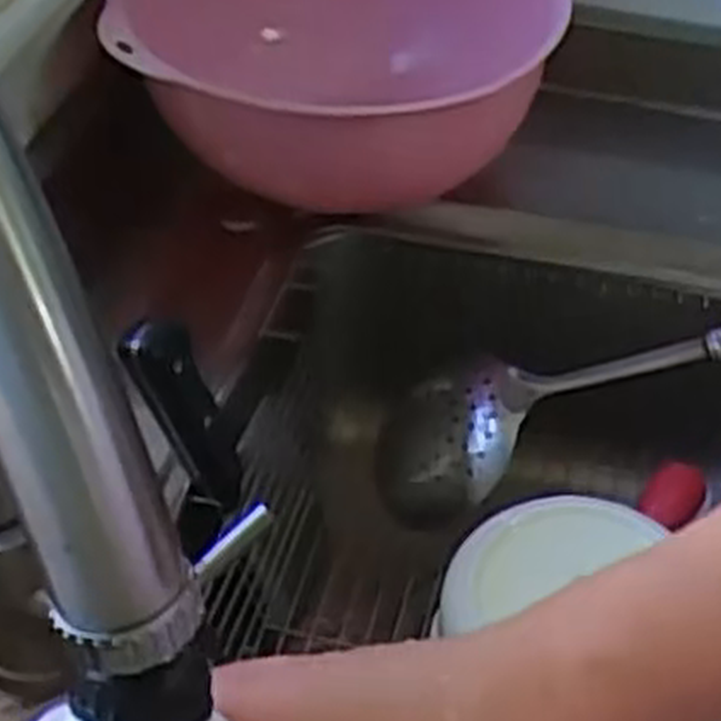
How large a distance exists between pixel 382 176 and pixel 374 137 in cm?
4.8

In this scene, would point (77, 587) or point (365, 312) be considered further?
point (365, 312)

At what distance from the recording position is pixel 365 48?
2.426 feet

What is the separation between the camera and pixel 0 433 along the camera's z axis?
0.196 meters

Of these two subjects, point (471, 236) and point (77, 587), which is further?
point (471, 236)

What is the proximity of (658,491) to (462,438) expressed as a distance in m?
0.120

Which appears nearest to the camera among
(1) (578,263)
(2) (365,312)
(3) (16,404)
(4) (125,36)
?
(3) (16,404)

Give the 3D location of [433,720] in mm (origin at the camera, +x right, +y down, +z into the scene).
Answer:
(15, 74, 241)

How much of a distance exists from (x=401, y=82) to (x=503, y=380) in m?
0.212

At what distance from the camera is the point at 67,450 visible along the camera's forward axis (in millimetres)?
198

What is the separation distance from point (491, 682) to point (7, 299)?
0.127 metres

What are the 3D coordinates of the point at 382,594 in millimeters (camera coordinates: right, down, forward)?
(14, 150, 758)

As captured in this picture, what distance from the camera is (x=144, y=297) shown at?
2.349 ft

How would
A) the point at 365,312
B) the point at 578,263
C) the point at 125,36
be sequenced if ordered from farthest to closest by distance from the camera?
the point at 365,312 > the point at 578,263 > the point at 125,36

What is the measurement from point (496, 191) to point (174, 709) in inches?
23.54

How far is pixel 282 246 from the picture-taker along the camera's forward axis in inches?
28.19

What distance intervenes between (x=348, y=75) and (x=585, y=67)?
0.505 feet

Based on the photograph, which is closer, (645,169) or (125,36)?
(125,36)

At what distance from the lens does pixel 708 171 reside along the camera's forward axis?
77.6 centimetres

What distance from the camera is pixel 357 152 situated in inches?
24.09

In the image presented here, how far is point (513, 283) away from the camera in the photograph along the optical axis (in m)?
0.720

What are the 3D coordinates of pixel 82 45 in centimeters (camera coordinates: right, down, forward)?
(-14.2, -16.1, 63.1)

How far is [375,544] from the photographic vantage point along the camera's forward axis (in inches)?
30.45
